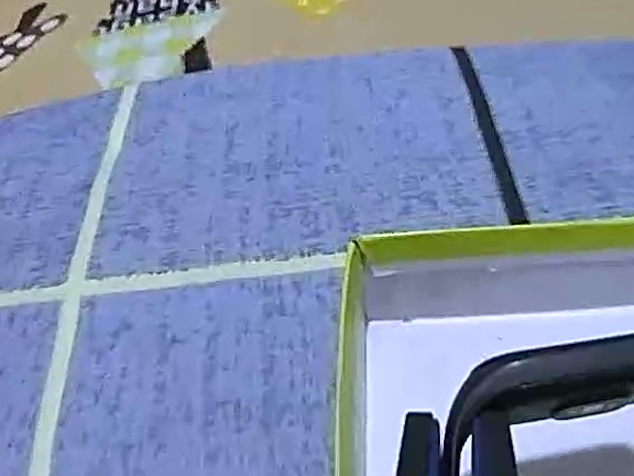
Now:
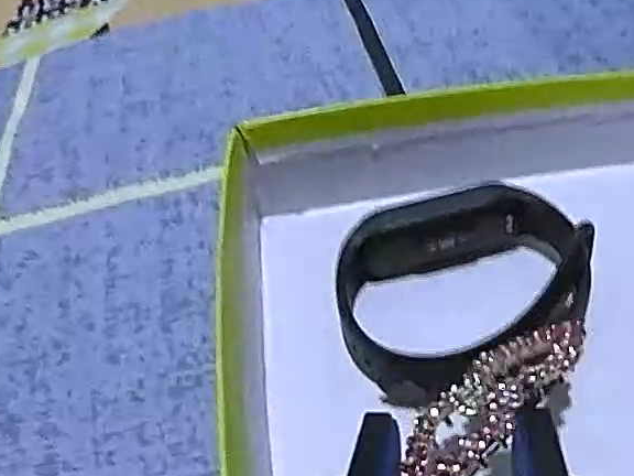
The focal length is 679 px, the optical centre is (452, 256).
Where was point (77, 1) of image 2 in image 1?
[173, 7]
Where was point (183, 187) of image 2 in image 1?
[287, 273]
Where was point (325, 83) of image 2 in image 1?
[437, 170]
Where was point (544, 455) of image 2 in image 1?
on the gripper
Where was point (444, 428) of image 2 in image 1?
out of view
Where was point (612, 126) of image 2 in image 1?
out of view
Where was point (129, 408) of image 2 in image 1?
out of view
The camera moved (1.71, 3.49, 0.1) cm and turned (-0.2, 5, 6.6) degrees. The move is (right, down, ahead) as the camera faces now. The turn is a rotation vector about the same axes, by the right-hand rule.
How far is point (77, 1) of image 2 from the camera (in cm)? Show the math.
Match in image 1: (173, 7)
Lens distortion: too large to triangulate
Depth by eye ≈ 46.9 cm
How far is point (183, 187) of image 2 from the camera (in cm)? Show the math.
Match in image 1: (287, 273)
Lens distortion: too large to triangulate
Depth by eye ≈ 21.2 cm
